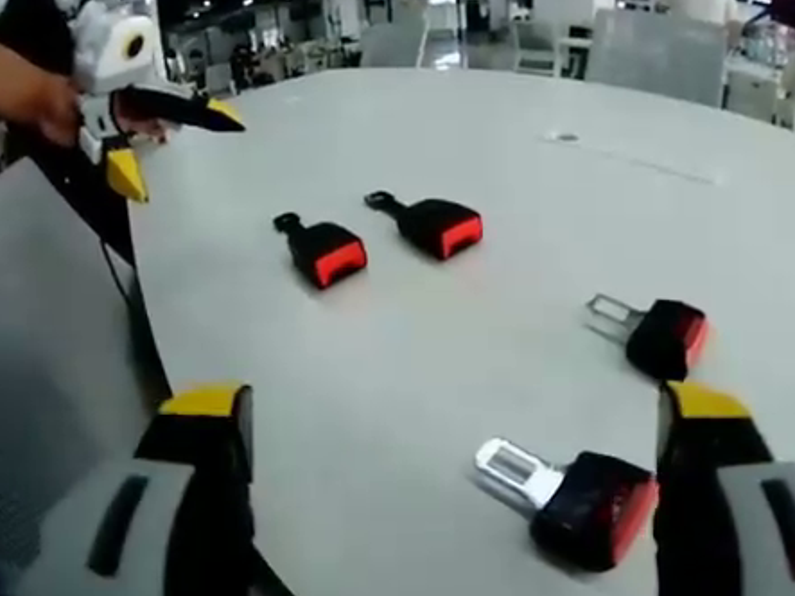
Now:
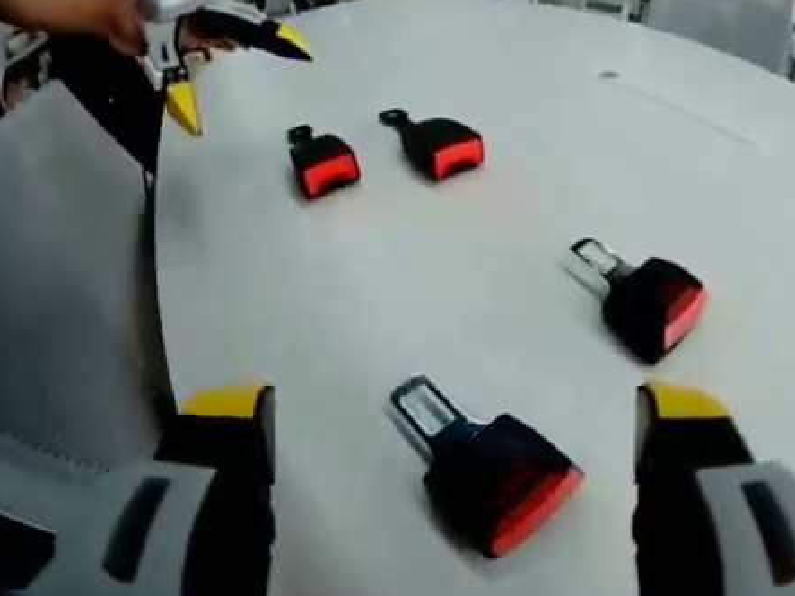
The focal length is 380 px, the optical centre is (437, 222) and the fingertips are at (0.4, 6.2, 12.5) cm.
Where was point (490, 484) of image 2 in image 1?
[592, 511]
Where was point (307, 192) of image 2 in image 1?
[318, 283]
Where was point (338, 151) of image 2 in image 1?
[343, 239]
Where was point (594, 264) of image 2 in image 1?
[610, 316]
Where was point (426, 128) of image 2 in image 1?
[421, 210]
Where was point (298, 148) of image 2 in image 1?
[292, 237]
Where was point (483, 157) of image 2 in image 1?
[482, 232]
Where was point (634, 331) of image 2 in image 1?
[660, 363]
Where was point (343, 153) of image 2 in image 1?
[349, 241]
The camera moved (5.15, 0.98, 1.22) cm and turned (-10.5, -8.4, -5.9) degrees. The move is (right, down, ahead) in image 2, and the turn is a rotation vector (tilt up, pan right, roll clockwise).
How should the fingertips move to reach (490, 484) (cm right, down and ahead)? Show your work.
Match in image 1: (592, 511)
Lens distortion: too large to triangulate
Estimated depth ≈ 11.1 cm
Right of the camera ≈ 1.9 cm
Down from the camera ≈ 9.4 cm
From the fingertips = (right, down, depth) - fingertips = (1.9, 9.4, 11.1) - (0.4, 6.2, 12.5) = (1.5, 3.2, -1.4) cm
Would closing now pinch that exact spot? no
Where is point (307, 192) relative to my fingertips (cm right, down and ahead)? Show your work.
Match in image 1: (318, 283)
Lens distortion: small
Without the rotation = (318, 283) rotated by (10.5, 8.4, 5.9) degrees = (376, 203)
Disparity in x = 376 - 307 = 69 px
Pixels from centre = 376 - 437 = -61 px
Depth = (focal length × move right - pixels from centre × move ahead) / disparity = (380 × 5.15 - (-61) × 1.22) / 69 = (1957 - (-74.42)) / 69 = 2031.42 / 69 = 29.4 cm
Right of the camera ≈ -10.5 cm
Down from the camera ≈ -2.4 cm
From the fingertips = (right, down, depth) - fingertips = (-10.5, -2.4, 29.4) - (0.4, 6.2, 12.5) = (-10.9, -8.6, 16.9) cm
Would closing now pinch that exact spot? no
